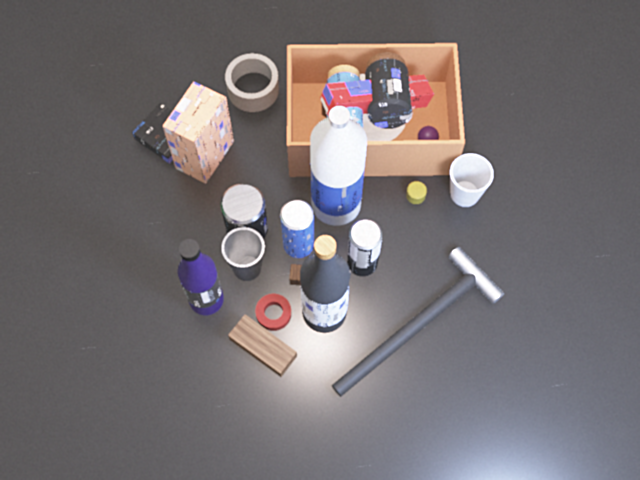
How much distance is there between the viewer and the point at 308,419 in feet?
5.058

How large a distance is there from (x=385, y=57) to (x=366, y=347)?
1.659 ft

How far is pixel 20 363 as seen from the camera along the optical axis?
5.177 feet

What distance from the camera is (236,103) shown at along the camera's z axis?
175.3cm

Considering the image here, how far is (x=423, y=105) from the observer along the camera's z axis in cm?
169.0

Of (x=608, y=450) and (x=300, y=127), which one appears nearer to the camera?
(x=608, y=450)

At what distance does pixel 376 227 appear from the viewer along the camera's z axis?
1.526m

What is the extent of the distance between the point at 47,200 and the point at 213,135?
33.0cm

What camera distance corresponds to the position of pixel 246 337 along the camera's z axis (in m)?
1.566

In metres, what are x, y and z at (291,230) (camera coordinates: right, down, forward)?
(-0.046, -0.015, 1.535)

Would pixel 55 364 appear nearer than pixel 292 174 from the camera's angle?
Yes

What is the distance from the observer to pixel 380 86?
1.616 metres

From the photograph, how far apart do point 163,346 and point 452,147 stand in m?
0.594

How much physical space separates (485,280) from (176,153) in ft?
1.890

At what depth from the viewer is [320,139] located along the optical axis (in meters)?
1.448

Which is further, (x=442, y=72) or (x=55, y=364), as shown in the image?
(x=442, y=72)

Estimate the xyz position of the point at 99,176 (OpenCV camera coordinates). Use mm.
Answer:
(-399, -115, 1711)
